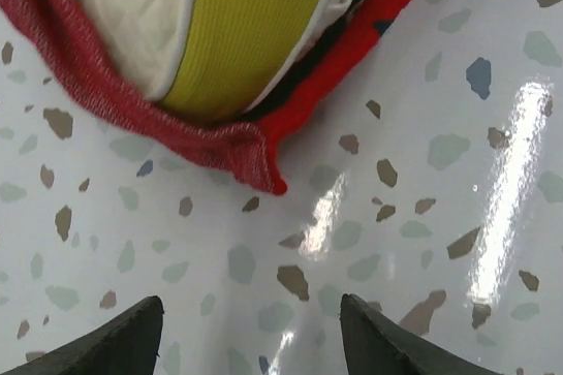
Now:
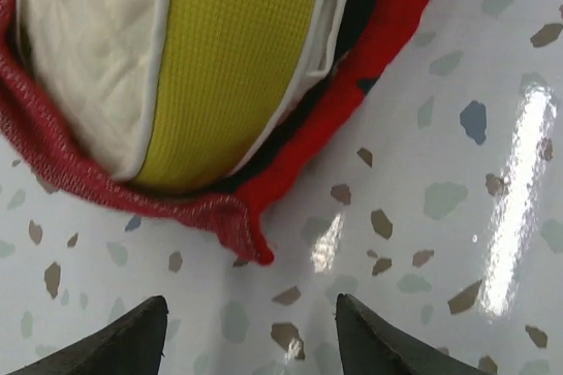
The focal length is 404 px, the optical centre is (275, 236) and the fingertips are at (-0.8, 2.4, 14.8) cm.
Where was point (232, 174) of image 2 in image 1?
[250, 109]
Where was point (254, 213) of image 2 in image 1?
[271, 142]
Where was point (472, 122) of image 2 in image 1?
[477, 78]
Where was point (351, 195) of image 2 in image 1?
[359, 145]
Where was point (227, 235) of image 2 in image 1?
[243, 168]
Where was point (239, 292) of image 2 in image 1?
[247, 235]
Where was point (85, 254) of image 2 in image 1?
[96, 198]
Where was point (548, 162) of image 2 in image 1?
[547, 117]
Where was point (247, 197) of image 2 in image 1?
[265, 128]
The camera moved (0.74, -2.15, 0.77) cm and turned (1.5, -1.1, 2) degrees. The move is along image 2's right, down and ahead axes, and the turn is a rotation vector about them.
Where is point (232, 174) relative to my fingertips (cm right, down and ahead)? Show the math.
In image 1: (250, 109)
Lens distortion: small
With the camera's turn undone = (250, 109) rotated by (-1.5, 1.1, -2) degrees = (254, 121)
Shift in y = 121 − 174 = -53 px
Pixels from centre = 121 − 236 = -115 px
Depth = (focal length × move down − pixels from centre × move ahead) / shift = (404 × (-2.15) − (-115) × 0.77) / (-53) = (-868.6 − (-88.55)) / (-53) = -780.05 / (-53) = 14.7 cm
Right of the camera = (x − centre x) × depth / focal length = (232 − 275) × 14.7 / 404 = -1.6 cm
Down from the camera = (y − centre y) × depth / focal length = (174 − 236) × 14.7 / 404 = -2.3 cm
From the fingertips = (right, down, depth) − fingertips = (-1.6, -2.3, 14.7) − (-0.8, 2.4, 14.8) = (-0.8, -4.7, -0.1) cm
Between the fingers? no
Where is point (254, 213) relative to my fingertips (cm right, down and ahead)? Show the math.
In image 1: (271, 142)
Lens distortion: small
With the camera's turn undone = (271, 142) rotated by (-1.5, 1.1, -2) degrees = (276, 153)
Shift in y = 153 − 213 = -60 px
Pixels from centre = 153 − 236 = -83 px
Depth = (focal length × move down − pixels from centre × move ahead) / shift = (404 × (-2.15) − (-83) × 0.77) / (-60) = (-868.6 − (-63.91)) / (-60) = -804.69 / (-60) = 13.4 cm
Right of the camera = (x − centre x) × depth / focal length = (254 − 275) × 13.4 / 404 = -0.7 cm
Down from the camera = (y − centre y) × depth / focal length = (213 − 236) × 13.4 / 404 = -0.8 cm
From the fingertips = (right, down, depth) − fingertips = (-0.7, -0.8, 13.4) − (-0.8, 2.4, 14.8) = (0.1, -3.2, -1.4) cm
Between the fingers? no
